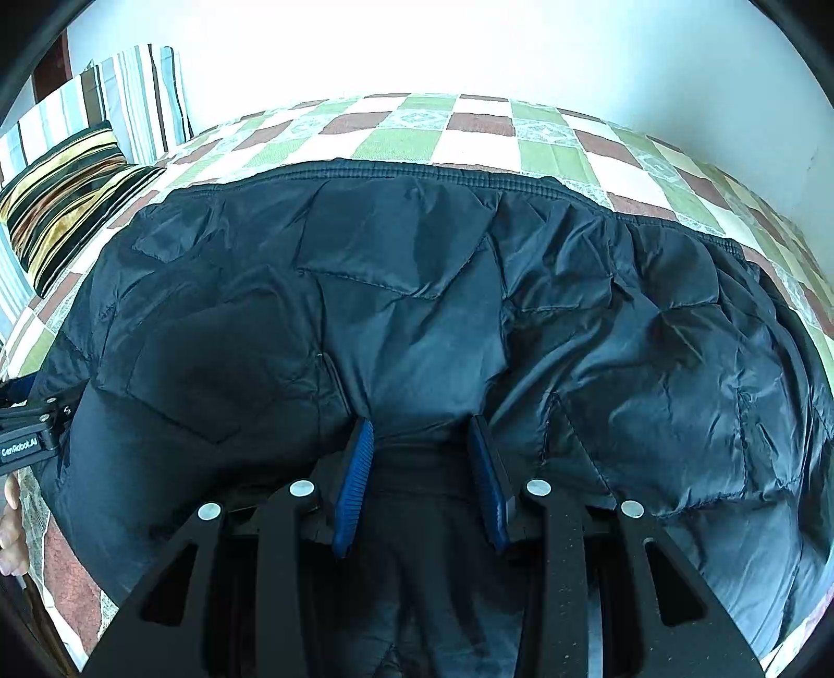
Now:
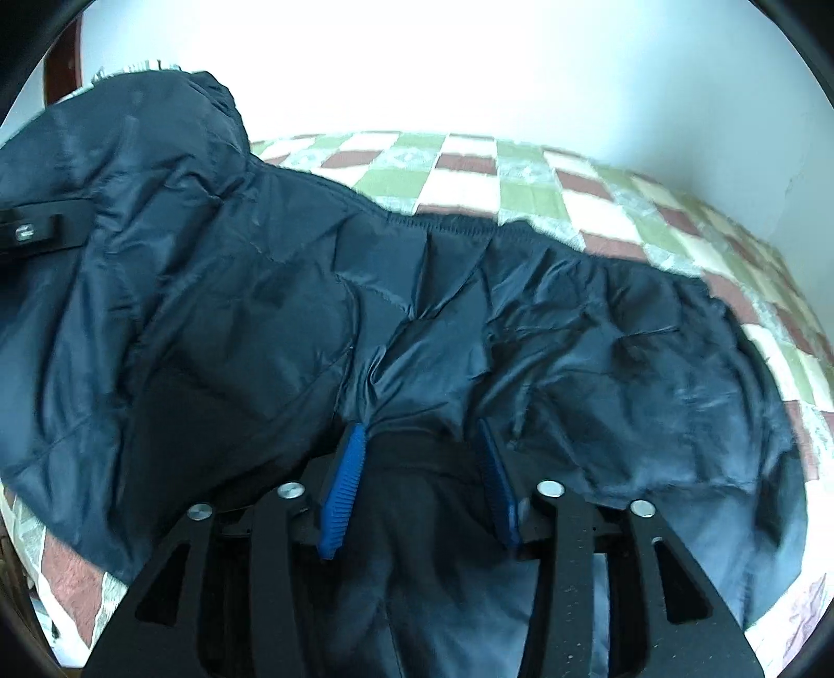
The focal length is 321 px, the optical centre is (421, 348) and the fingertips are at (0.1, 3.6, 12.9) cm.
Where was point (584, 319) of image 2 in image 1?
[614, 293]
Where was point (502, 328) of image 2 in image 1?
[519, 309]
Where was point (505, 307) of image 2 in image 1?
[521, 280]
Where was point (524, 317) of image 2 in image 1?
[545, 293]
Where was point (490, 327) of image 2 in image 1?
[505, 307]
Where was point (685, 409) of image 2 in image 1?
[734, 402]
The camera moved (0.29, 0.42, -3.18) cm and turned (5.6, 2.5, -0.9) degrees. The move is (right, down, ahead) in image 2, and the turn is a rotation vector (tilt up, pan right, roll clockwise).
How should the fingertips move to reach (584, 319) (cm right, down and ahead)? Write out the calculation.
In image 1: (614, 293)
Lens distortion: too large to triangulate
Depth by eye ~ 15.0 cm
Right of the camera ~ 8.5 cm
Down from the camera ~ -1.5 cm
Offset = (right, down, depth) - fingertips = (8.5, -1.5, 15.0) - (0.1, 3.6, 12.9) = (8.4, -5.1, 2.1) cm
Between the fingers? no
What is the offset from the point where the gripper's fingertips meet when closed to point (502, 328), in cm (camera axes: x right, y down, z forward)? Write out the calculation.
In image 1: (519, 309)
Lens distortion: too large to triangulate
Depth by eye ~ 15.0 cm
Right of the camera = (x - centre x) * depth / focal length = (502 - 421) * 15.0 / 321 = 3.8 cm
Down from the camera = (y - centre y) * depth / focal length = (328 - 348) * 15.0 / 321 = -0.9 cm
Offset = (right, down, depth) - fingertips = (3.8, -0.9, 15.0) - (0.1, 3.6, 12.9) = (3.7, -4.5, 2.1) cm
Between the fingers? no
